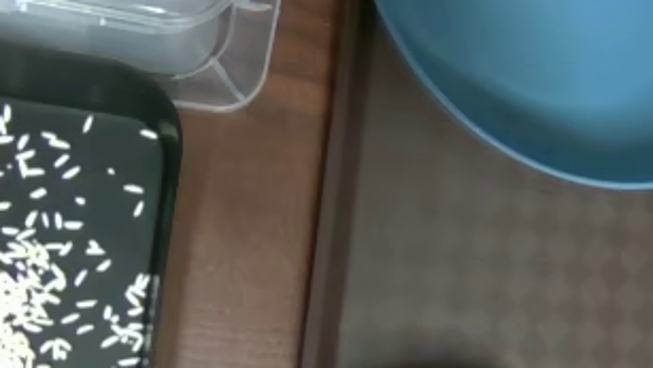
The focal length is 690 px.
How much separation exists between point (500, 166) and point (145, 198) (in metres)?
0.143

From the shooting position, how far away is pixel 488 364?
10.94 inches

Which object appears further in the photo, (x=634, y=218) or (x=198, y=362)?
(x=634, y=218)

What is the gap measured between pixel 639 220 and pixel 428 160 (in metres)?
0.100

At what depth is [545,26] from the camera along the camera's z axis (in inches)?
11.71

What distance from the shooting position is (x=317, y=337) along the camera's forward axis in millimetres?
271

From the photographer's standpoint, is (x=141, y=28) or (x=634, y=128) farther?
(x=634, y=128)

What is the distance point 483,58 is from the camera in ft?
0.958

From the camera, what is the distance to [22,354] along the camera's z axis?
260 millimetres

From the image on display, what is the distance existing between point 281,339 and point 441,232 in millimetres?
77

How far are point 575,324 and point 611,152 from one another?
0.075 metres

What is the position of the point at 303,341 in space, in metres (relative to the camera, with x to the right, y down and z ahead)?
(-0.009, 0.062, 0.272)

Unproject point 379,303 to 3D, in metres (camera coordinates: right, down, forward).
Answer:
(0.022, 0.048, 0.276)

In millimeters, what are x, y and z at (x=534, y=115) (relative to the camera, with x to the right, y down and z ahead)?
(90, -29, 290)

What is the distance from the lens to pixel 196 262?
0.272 metres

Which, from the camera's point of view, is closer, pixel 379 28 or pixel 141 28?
pixel 141 28

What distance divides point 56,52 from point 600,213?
0.223m

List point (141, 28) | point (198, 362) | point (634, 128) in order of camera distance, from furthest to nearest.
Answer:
1. point (634, 128)
2. point (198, 362)
3. point (141, 28)

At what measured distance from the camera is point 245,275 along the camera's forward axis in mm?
273

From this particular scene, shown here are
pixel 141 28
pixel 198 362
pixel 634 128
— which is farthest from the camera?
pixel 634 128

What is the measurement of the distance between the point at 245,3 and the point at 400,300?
0.437 ft

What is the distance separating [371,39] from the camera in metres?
0.289

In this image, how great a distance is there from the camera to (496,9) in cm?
29.6
